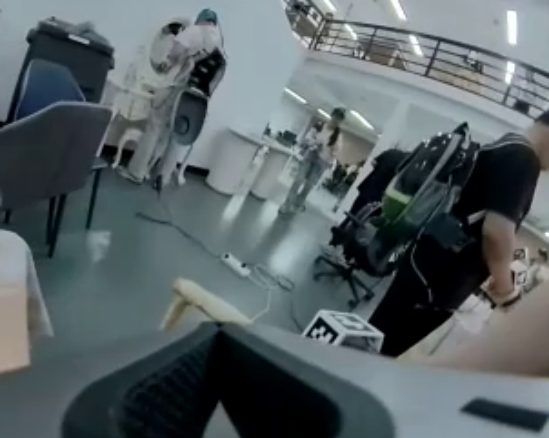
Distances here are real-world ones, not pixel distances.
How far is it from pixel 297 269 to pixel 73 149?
6.629 ft

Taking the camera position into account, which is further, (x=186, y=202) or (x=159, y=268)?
(x=186, y=202)

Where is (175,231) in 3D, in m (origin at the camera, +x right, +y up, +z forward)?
(-0.721, -0.103, 1.923)

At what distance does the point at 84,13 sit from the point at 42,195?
190.7 cm

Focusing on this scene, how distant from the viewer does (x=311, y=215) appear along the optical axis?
4.412 m

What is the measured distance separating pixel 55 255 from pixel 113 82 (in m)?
1.583

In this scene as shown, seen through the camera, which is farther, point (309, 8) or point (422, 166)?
point (309, 8)

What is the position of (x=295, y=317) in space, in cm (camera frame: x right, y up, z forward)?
(14.7, -64.7, 180.3)

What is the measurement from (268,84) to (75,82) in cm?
257.3

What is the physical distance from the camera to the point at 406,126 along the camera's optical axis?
415.0 centimetres

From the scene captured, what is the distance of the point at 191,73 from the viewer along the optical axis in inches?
78.71

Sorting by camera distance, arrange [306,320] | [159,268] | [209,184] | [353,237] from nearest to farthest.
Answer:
1. [159,268]
2. [306,320]
3. [353,237]
4. [209,184]

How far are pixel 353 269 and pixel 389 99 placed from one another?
3.211 m

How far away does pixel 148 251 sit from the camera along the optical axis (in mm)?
1546

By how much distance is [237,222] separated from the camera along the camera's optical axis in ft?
8.802

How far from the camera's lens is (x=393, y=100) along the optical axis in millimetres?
4288

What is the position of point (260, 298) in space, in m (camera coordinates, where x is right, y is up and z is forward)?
(-0.081, -0.525, 1.787)

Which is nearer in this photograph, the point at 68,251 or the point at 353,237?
the point at 68,251

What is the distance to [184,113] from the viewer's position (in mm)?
2065

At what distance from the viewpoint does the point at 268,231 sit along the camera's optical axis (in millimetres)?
2899

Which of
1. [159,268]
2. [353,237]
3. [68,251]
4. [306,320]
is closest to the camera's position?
[68,251]

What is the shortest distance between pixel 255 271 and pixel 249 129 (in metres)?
2.126

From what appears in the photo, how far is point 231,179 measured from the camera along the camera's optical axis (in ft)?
10.522
